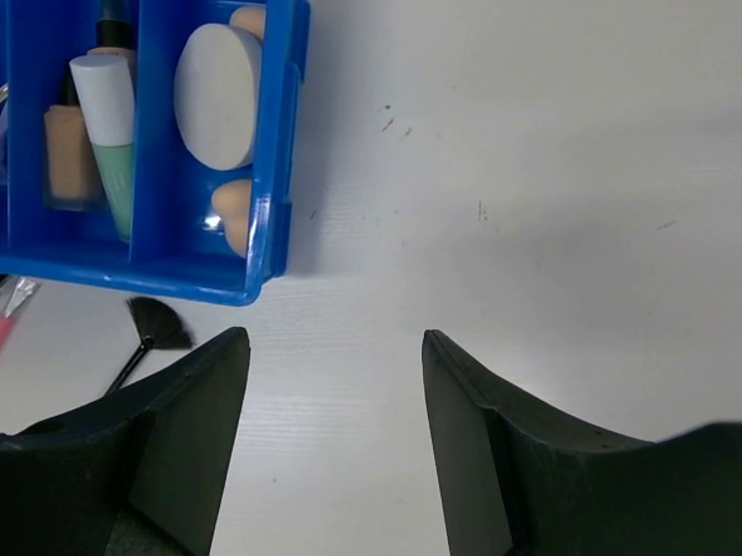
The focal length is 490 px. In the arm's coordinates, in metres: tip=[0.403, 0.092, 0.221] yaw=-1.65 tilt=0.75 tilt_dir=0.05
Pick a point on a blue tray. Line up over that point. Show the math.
Blue tray: at (29, 26)
Where the gripper would land: (382, 268)
Gap right in the image ~ -0.215 m
Gap up in the image ~ 0.153 m
Image right, in the arm's axes = (cos(yaw), sin(yaw)) = (cos(-1.65), sin(-1.65)) = (-0.079, -0.997)
Image up, in the arm's axes = (-sin(yaw), cos(yaw)) = (0.997, -0.079)
Move = gap right * image right + gap up * image up = -0.215 * (-0.079, -0.997) + 0.153 * (0.997, -0.079) = (0.170, 0.202) m
Goal = tip + move = (0.403, 0.092) + (0.170, 0.202) = (0.573, 0.294) m
Length of the move = sqrt(0.170**2 + 0.202**2) = 0.264 m
Lined up before moving (within 0.02 m)? 0.264 >= 0.02, so no
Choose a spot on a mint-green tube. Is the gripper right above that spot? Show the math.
Mint-green tube: at (114, 160)
Where the gripper would land: (382, 268)
Gap right in the image ~ -0.160 m
Gap up in the image ~ 0.072 m
Image right, in the arm's axes = (cos(yaw), sin(yaw)) = (cos(-1.65), sin(-1.65)) = (-0.079, -0.997)
Image up, in the arm's axes = (-sin(yaw), cos(yaw)) = (0.997, -0.079)
Move = gap right * image right + gap up * image up = -0.160 * (-0.079, -0.997) + 0.072 * (0.997, -0.079) = (0.084, 0.154) m
Goal = tip + move = (0.403, 0.092) + (0.084, 0.154) = (0.487, 0.246) m
Length of the move = sqrt(0.084**2 + 0.154**2) = 0.175 m
Lined up (within 0.02 m)? 0.175 >= 0.02, so no
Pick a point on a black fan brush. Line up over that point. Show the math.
Black fan brush: at (162, 329)
Where the gripper would land: (382, 268)
Gap right in the image ~ -0.167 m
Gap up in the image ~ -0.048 m
Image right, in the arm's axes = (cos(yaw), sin(yaw)) = (cos(-1.65), sin(-1.65)) = (-0.079, -0.997)
Image up, in the arm's axes = (-sin(yaw), cos(yaw)) = (0.997, -0.079)
Move = gap right * image right + gap up * image up = -0.167 * (-0.079, -0.997) + (-0.048) * (0.997, -0.079) = (-0.035, 0.170) m
Goal = tip + move = (0.403, 0.092) + (-0.035, 0.170) = (0.368, 0.262) m
Length of the move = sqrt((-0.035)**2 + 0.170**2) = 0.174 m
Lined up before moving (within 0.02 m)? 0.174 >= 0.02, so no
